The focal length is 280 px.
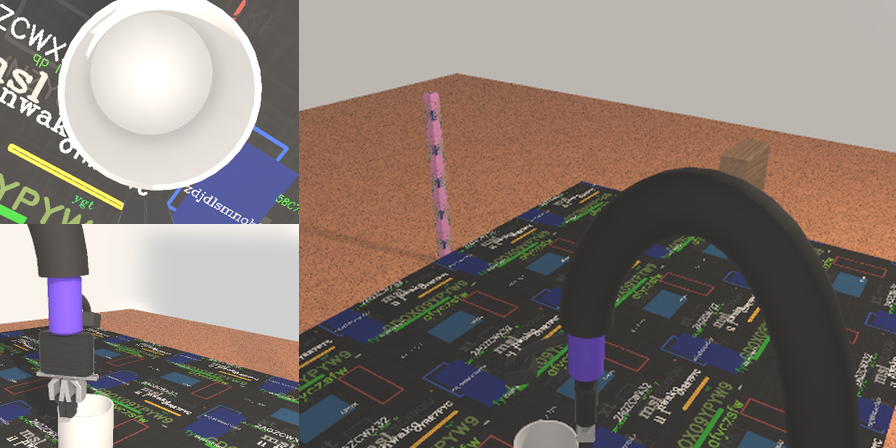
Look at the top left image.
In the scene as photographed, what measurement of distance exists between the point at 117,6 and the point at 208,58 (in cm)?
9.6

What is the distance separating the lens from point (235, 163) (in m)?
0.220

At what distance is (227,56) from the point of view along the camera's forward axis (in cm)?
15.4

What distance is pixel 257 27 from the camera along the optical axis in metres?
0.194

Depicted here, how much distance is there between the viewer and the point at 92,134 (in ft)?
0.499

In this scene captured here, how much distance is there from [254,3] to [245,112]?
0.094 meters

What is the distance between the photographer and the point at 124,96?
0.198 metres

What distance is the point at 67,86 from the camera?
0.417 ft

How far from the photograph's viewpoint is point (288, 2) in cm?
19.1

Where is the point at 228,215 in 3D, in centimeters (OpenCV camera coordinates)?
(6.4, 8.5, 23.2)

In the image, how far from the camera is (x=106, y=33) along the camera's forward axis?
0.186 m

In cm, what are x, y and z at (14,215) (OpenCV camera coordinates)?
(-10.9, 8.4, 22.3)

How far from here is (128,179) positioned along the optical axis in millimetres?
136

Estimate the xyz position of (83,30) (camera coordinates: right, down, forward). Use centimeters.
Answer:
(-2.8, -3.4, 11.7)
